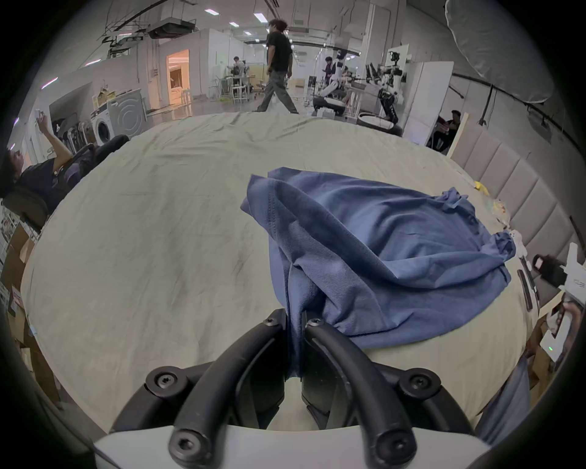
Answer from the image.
Camera-to-point column 181, row 146 range?
A. 0.40 metres
B. 0.71 metres
A
Along the viewing direction, how far away is point column 359, row 324?
A. 0.13 metres
B. 0.21 metres
A
hey which is further back, point column 376, row 285 or point column 328, row 89
A. point column 328, row 89
B. point column 376, row 285
A
